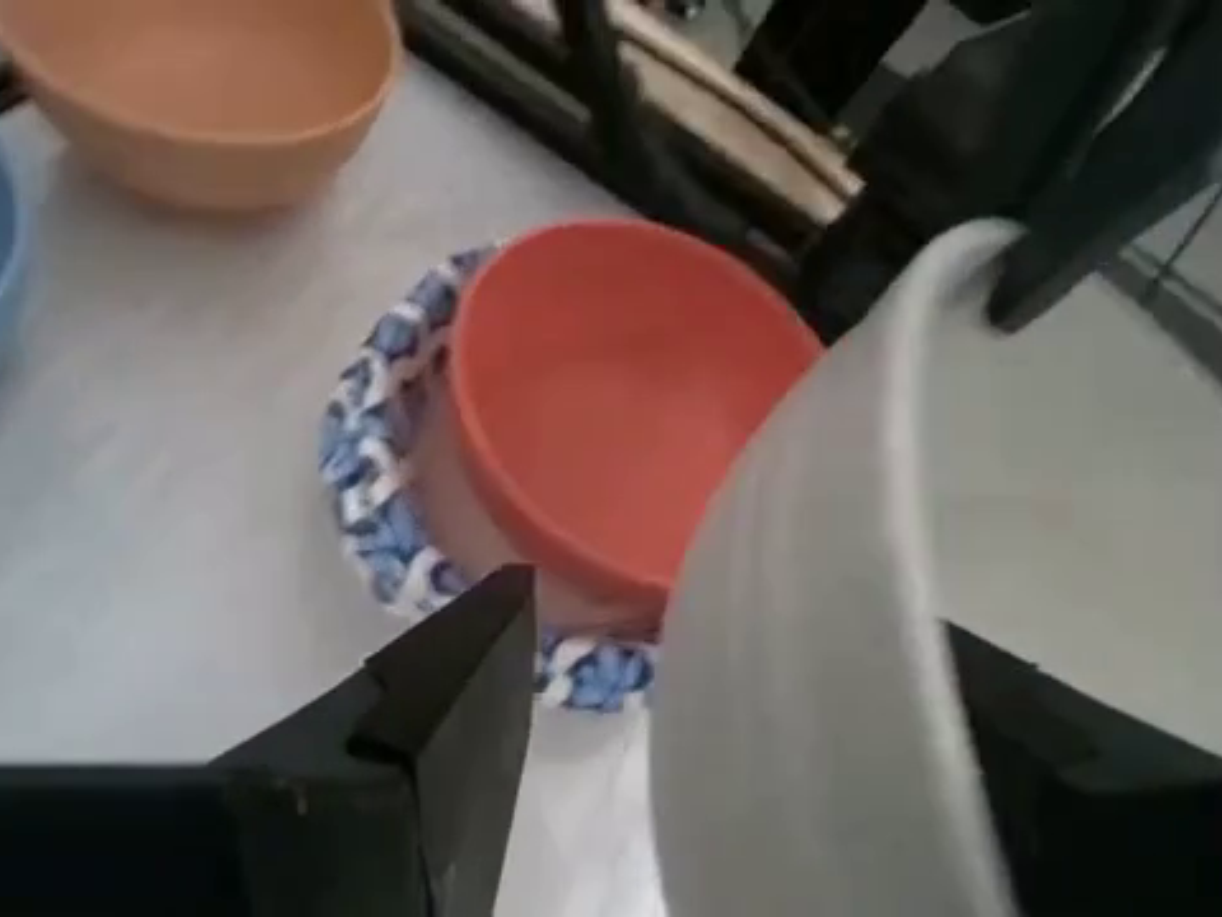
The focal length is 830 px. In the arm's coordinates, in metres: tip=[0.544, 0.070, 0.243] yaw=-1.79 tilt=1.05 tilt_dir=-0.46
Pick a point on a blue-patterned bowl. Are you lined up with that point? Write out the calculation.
Blue-patterned bowl: pixel (591, 676)
Spot straight below the gripper: (672, 604)
Offset right in the picture ≈ 0.049 m, after correcting for the viewing angle (in raw pixels, the point is left of the landing spot)
Offset up in the picture ≈ 0.053 m, after correcting for the viewing angle (in raw pixels, the point is below the landing spot)
Picture right, in the arm's axes = (cos(yaw), sin(yaw)) = (cos(-1.79), sin(-1.79)) = (-0.217, -0.976)
Picture up, in the arm's axes = (-sin(yaw), cos(yaw)) = (0.976, -0.217)
Move = offset right × picture right + offset up × picture up = 0.049 × (-0.217, -0.976) + 0.053 × (0.976, -0.217) = (0.041, -0.059) m
Goal = tip + move = (0.544, 0.070) + (0.041, -0.059) = (0.585, 0.011) m
Distance to move = √(0.041² + (-0.059)²) = 0.072 m
Lined up (within 0.02 m)? 0.072 ≥ 0.02, so no
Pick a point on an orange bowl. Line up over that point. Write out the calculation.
Orange bowl: pixel (212, 98)
Spot straight below the gripper: (672, 604)
Offset right in the picture ≈ -0.132 m
Offset up in the picture ≈ 0.309 m
Picture right, in the arm's axes = (cos(yaw), sin(yaw)) = (cos(-1.79), sin(-1.79)) = (-0.217, -0.976)
Picture up, in the arm's axes = (-sin(yaw), cos(yaw)) = (0.976, -0.217)
Move = offset right × picture right + offset up × picture up = -0.132 × (-0.217, -0.976) + 0.309 × (0.976, -0.217) = (0.330, 0.062) m
Goal = tip + move = (0.544, 0.070) + (0.330, 0.062) = (0.874, 0.132) m
Distance to move = √(0.330² + 0.062²) = 0.336 m
Lined up before moving (within 0.02 m)? 0.336 ≥ 0.02, so no
